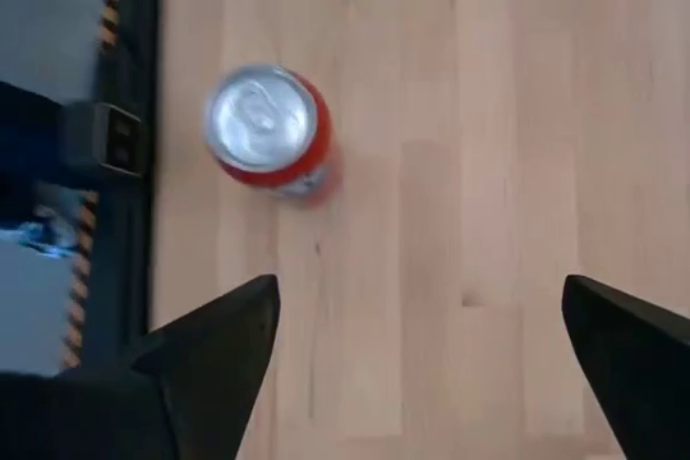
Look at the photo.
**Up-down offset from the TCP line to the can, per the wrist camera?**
up 3.4 cm

